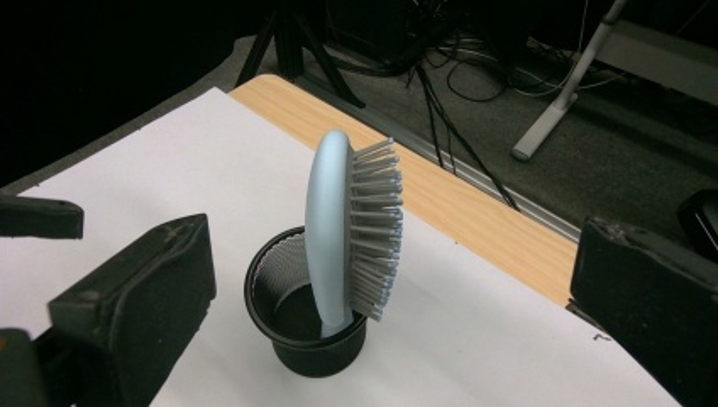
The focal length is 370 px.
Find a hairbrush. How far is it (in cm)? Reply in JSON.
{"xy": [331, 229], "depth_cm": 13.9}
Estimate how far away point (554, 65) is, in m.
1.74
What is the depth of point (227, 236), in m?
0.38
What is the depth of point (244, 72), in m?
1.42
